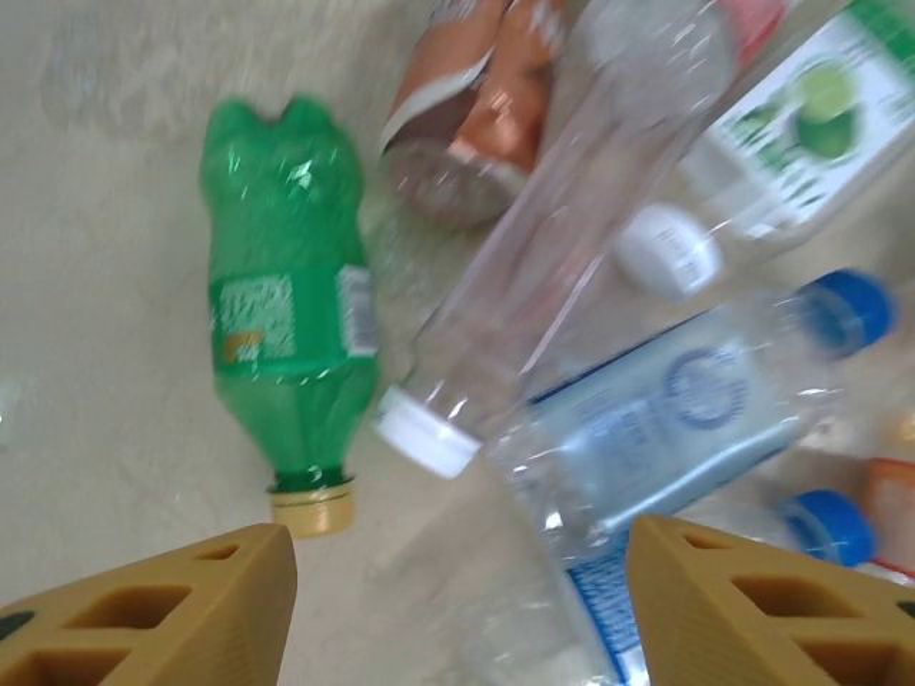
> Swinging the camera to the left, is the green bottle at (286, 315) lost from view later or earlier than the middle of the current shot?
later
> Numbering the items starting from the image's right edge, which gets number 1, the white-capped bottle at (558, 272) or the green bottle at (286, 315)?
the white-capped bottle
